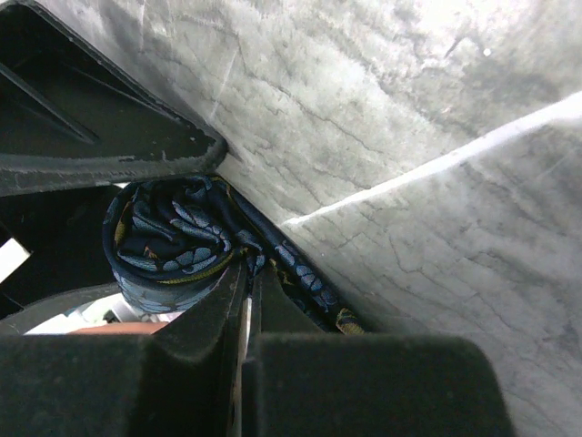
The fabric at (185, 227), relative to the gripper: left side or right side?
Left, as far as I can tell.
